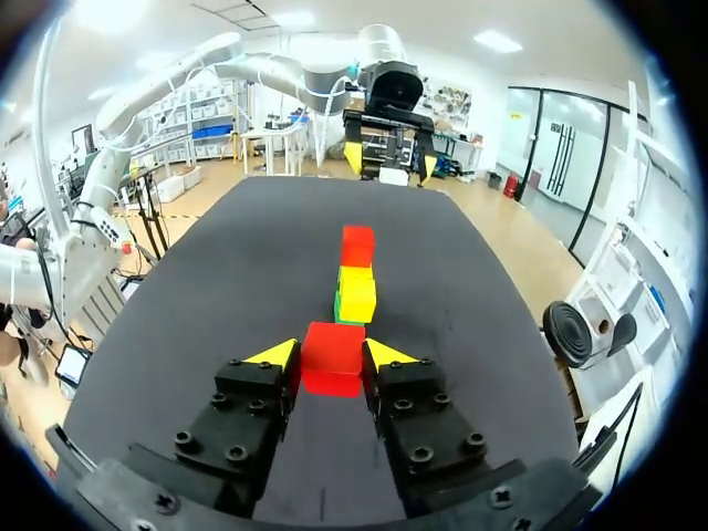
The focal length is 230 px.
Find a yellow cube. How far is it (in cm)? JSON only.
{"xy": [357, 290], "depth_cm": 20.8}
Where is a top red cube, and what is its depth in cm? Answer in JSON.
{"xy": [357, 240], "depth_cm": 22.1}
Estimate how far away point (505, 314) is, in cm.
30.0
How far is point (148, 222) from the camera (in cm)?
118.5
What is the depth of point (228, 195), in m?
0.588
